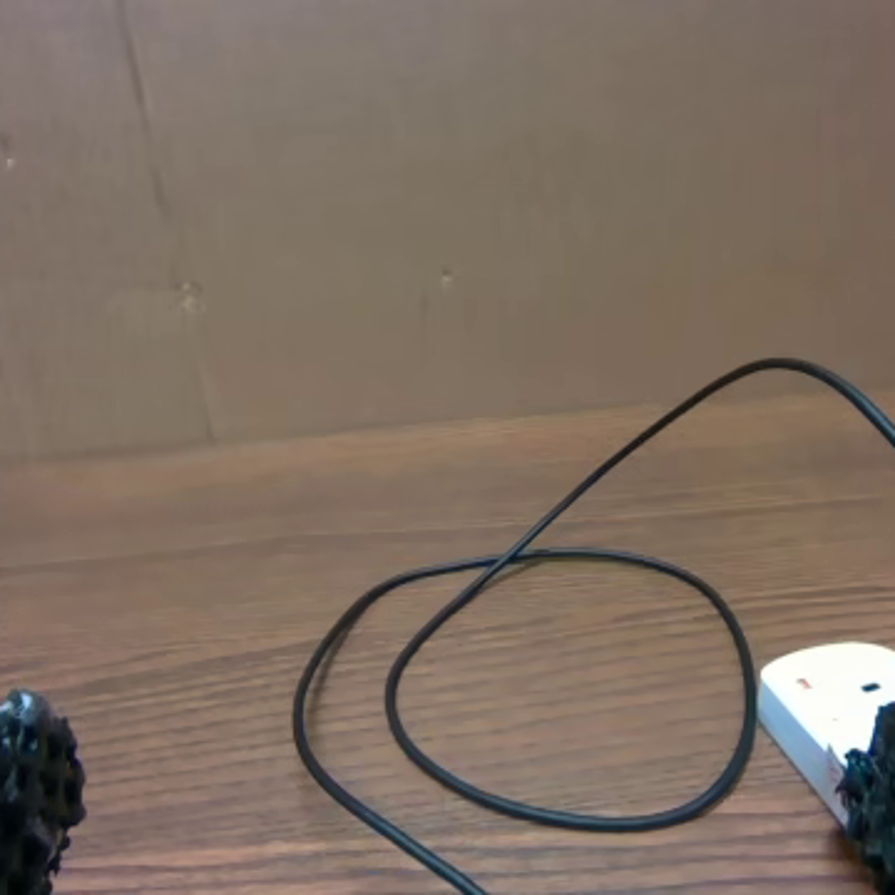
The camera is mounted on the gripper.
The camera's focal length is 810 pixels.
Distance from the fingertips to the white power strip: eleven inches.
